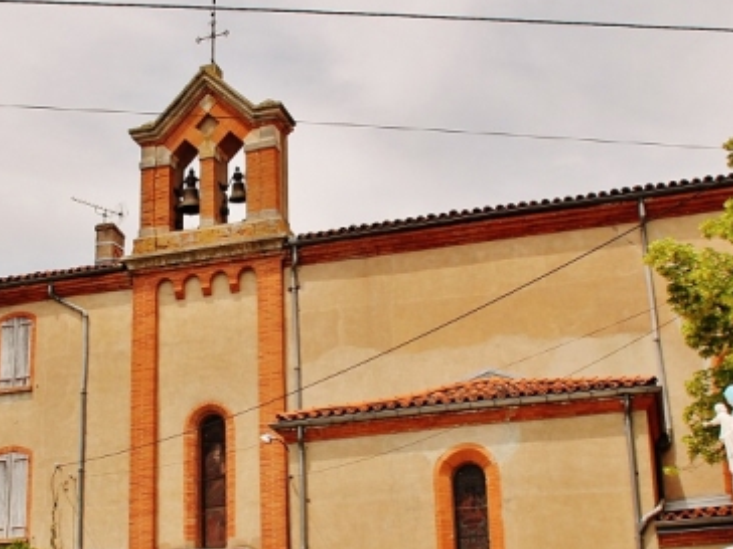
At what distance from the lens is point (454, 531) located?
20.0 metres

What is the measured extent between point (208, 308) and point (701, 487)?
10.0m

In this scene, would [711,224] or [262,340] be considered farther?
[262,340]

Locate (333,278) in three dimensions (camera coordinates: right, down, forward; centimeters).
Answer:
(-65, 8, 2514)

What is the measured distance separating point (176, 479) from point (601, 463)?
903 cm

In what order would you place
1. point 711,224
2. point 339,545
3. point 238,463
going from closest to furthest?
point 711,224, point 339,545, point 238,463

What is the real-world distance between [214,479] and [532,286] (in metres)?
7.10

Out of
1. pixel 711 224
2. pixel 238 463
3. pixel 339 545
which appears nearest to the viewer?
pixel 711 224

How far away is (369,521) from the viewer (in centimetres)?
2033

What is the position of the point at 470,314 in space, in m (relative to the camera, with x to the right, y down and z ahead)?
(1.90, 0.75, 24.02)

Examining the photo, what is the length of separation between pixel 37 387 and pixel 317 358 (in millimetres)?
6245

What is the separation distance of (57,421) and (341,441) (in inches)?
312

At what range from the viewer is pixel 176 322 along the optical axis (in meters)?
25.9

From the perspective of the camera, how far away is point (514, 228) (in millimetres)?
24214

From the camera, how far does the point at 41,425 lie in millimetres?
26203

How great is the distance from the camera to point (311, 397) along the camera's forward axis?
80.4ft

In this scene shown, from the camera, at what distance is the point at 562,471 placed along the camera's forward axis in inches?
769

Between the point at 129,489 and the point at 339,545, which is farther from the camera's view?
the point at 129,489

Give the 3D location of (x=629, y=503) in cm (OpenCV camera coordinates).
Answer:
(382, 336, 1910)

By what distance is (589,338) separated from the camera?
2318 centimetres

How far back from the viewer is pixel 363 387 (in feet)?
79.5

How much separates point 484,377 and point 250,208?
621 centimetres

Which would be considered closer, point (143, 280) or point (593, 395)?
point (593, 395)
